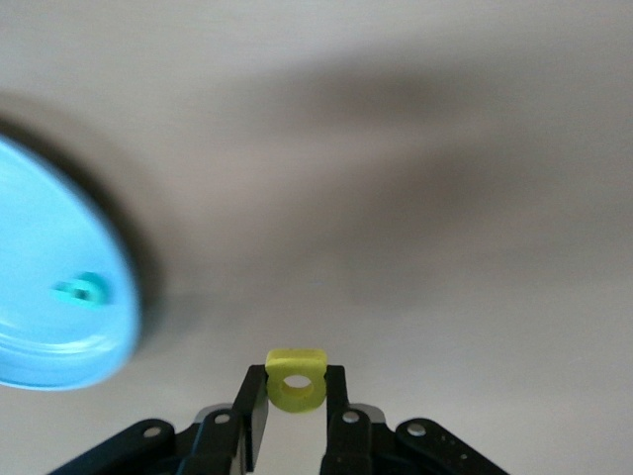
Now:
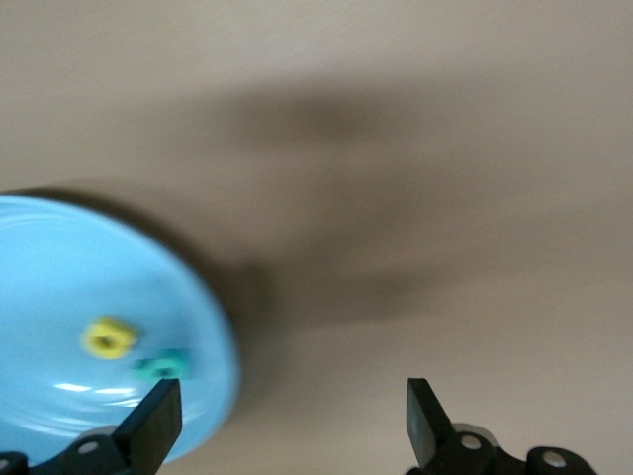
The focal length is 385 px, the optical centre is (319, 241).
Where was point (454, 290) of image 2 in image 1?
[347, 211]
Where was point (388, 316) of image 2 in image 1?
[281, 240]
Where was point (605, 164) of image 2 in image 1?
[503, 50]
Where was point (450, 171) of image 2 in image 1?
[316, 67]
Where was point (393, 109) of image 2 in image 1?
out of view
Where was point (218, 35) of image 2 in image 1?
out of view
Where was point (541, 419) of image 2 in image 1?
[474, 366]
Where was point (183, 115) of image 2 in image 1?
[28, 15]
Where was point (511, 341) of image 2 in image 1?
[424, 274]
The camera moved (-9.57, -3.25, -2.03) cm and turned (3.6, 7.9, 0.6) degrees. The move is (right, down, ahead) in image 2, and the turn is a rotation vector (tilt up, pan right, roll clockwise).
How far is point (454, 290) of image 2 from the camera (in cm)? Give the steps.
Match in image 1: (347, 211)
Lens distortion: small
Corrected for the turn = (347, 211) rotated by (-3.6, -7.9, -0.6) degrees = (294, 235)
Disparity in x = 294 − 454 = -160 px
Pixels from centre = 294 − 319 = -25 px
Depth = (focal length × move right − pixels from centre × move ahead) ÷ disparity = (385 × (-9.57) − (-25) × (-2.03)) ÷ (-160) = (-3684.45 − 50.75) ÷ (-160) = -3735.2 ÷ (-160) = 23.3 cm
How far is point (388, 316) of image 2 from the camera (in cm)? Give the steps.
Match in image 1: (281, 240)
Lens distortion: small
Corrected for the turn = (281, 240) rotated by (-3.6, -7.9, -0.6) degrees = (226, 265)
Disparity in x = 226 − 388 = -162 px
Pixels from centre = 226 − 319 = -93 px
Depth = (focal length × move right − pixels from centre × move ahead) ÷ disparity = (385 × (-9.57) − (-93) × (-2.03)) ÷ (-162) = (-3684.45 − 188.79) ÷ (-162) = -3873.24 ÷ (-162) = 23.9 cm
